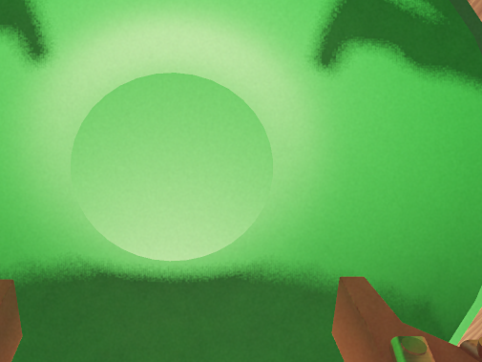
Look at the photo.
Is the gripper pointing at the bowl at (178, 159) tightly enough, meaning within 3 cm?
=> Yes
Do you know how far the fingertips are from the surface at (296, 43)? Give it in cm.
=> 9.1 cm from the fingertips.
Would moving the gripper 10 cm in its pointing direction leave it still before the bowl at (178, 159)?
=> No
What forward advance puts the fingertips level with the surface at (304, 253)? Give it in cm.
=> About 6.2 cm.
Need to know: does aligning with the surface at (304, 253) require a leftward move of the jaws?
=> No
